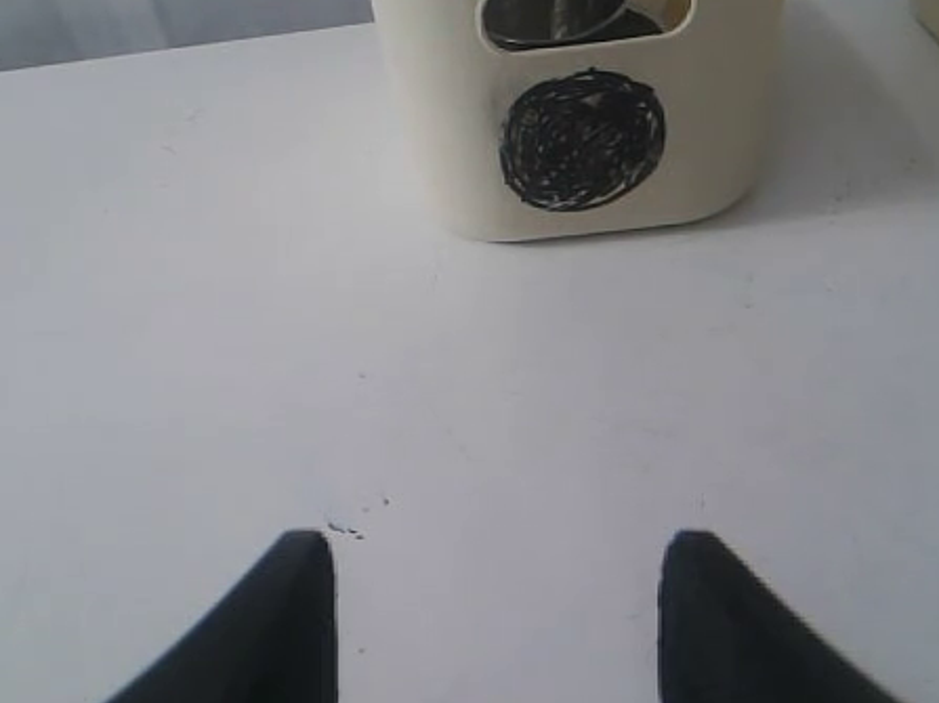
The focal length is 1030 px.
Need to know: does aligning with the circle bin at pixel (582, 133) require a leftward move of the jaws?
(a) No (b) Yes

a

How far forward, along the gripper's axis, is the circle bin at pixel (582, 133) from the tips of the jaws?
(a) 30.7 cm (b) 16.6 cm (c) 56.8 cm

a

